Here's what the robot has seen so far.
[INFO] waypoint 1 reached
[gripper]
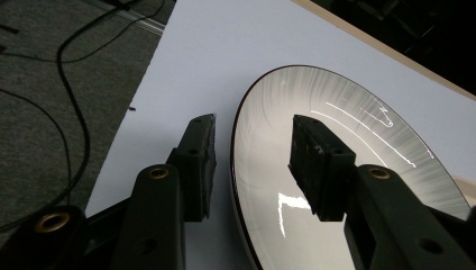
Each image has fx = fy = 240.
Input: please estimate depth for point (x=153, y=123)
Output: 13.4 cm.
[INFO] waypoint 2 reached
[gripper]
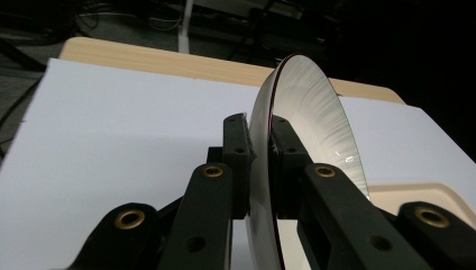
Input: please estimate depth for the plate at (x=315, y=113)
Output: 18.4 cm.
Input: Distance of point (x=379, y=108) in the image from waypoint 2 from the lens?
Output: 54.0 cm.
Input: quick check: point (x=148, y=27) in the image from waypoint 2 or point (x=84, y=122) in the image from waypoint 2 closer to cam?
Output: Point (x=84, y=122) in the image from waypoint 2.
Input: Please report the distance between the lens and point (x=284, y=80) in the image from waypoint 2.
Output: 15.8 cm.
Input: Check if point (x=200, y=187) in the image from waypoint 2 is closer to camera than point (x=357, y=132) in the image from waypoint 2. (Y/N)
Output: Y.
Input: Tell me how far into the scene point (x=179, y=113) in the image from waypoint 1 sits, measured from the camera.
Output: 14.5 cm.
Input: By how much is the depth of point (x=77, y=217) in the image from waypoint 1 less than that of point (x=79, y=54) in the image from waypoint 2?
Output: 32.2 cm.
